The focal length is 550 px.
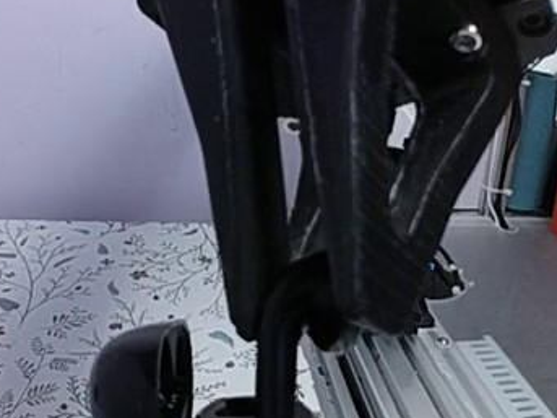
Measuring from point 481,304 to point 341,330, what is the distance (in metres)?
0.478

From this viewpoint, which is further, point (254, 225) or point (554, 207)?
point (554, 207)

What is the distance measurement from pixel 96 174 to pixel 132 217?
7.4 centimetres

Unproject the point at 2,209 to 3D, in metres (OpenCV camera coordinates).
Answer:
(-0.378, 0.000, 0.696)

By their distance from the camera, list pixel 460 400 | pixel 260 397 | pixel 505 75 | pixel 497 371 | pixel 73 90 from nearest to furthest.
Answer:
1. pixel 260 397
2. pixel 505 75
3. pixel 460 400
4. pixel 497 371
5. pixel 73 90

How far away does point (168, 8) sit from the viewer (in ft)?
0.359

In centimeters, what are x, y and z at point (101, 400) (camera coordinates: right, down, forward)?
(-2.7, 2.9, 7.8)

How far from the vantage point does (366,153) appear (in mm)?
79

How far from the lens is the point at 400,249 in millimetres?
84

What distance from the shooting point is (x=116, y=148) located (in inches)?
27.11

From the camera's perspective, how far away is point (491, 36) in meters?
0.109

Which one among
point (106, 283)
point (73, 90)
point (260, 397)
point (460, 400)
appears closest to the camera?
point (260, 397)

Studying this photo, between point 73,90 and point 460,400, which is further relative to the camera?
point 73,90

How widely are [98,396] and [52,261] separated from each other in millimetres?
514

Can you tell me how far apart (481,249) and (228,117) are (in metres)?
0.617

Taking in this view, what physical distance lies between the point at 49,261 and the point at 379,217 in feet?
1.750

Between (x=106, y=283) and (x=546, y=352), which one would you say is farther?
(x=106, y=283)

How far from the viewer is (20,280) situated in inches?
19.71

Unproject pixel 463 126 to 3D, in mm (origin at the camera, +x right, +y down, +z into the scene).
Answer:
(37, -16, 105)

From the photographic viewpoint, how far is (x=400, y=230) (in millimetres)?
87

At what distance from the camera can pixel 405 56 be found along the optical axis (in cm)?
10.9

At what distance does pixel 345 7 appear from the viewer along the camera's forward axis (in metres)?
0.081

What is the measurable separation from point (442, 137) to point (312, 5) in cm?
3.8
